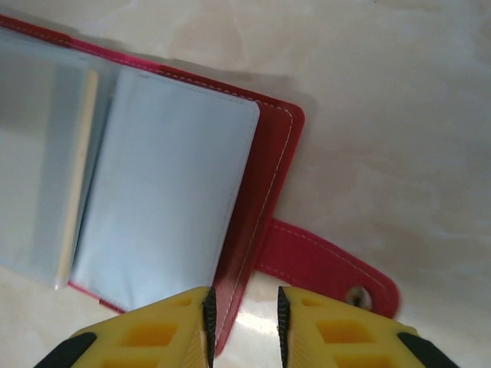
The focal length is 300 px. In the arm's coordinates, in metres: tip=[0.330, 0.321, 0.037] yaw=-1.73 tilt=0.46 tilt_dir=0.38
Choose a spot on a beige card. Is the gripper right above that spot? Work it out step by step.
Beige card: at (77, 176)
Going straight down, the gripper lands at: (262, 274)
Offset right in the picture ≈ -0.072 m
Offset up in the picture ≈ 0.038 m
Picture right, in the arm's axes = (cos(yaw), sin(yaw)) = (cos(-1.73), sin(-1.73)) = (-0.159, -0.987)
Picture up, in the arm's axes = (-sin(yaw), cos(yaw)) = (0.987, -0.159)
Move = offset right * picture right + offset up * picture up = -0.072 * (-0.159, -0.987) + 0.038 * (0.987, -0.159) = (0.049, 0.065) m
Goal = tip + move = (0.330, 0.321) + (0.049, 0.065) = (0.379, 0.386) m
Distance to move = sqrt(0.049^2 + 0.065^2) = 0.081 m
Lined up (within 0.02 m)? 0.081 >= 0.02, so no
